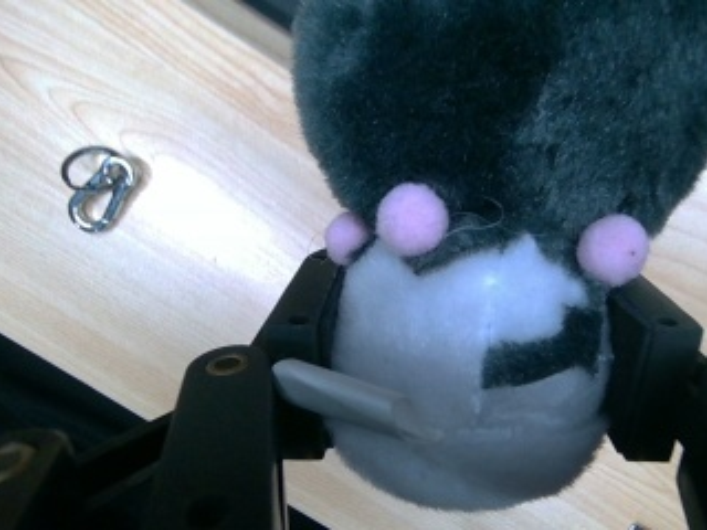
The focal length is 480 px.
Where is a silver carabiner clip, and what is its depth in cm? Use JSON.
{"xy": [111, 182], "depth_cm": 25.7}
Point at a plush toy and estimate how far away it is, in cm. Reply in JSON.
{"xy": [511, 118], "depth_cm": 6.9}
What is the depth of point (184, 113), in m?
0.26
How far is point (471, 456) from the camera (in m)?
0.07
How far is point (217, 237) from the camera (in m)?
0.27
